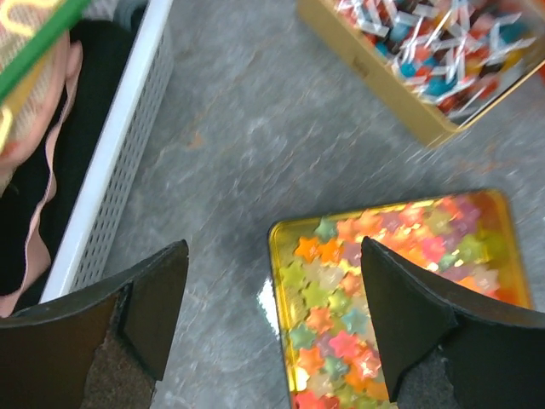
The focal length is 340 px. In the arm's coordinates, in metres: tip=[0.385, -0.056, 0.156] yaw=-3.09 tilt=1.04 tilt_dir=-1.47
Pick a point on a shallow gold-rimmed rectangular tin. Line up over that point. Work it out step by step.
Shallow gold-rimmed rectangular tin: at (312, 315)
Going straight down, the gripper lands at: (291, 252)
Gap right in the picture: about 0.016 m
Gap up in the picture: about -0.051 m
Picture right, in the arm's axes = (cos(yaw), sin(yaw)) = (cos(-3.09), sin(-3.09)) = (-0.999, -0.052)
Picture up, in the arm's axes = (-sin(yaw), cos(yaw)) = (0.052, -0.999)
Move = gap right * picture right + gap up * picture up = 0.016 * (-0.999, -0.052) + (-0.051) * (0.052, -0.999) = (-0.019, 0.050) m
Target = tip + move = (0.385, -0.056) + (-0.019, 0.050) = (0.366, -0.006) m
Length of the move = sqrt((-0.019)^2 + 0.050^2) = 0.053 m
Lined up already (within 0.02 m)? 0.053 >= 0.02, so no
